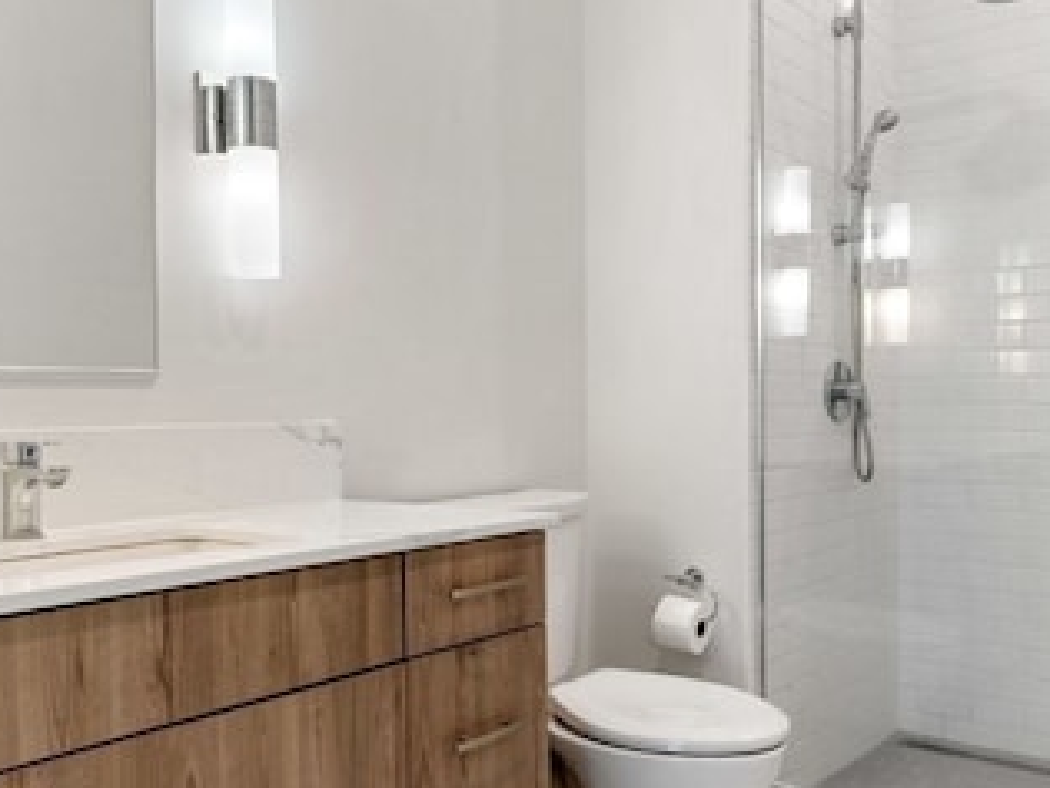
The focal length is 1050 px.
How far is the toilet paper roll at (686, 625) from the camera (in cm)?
237.1
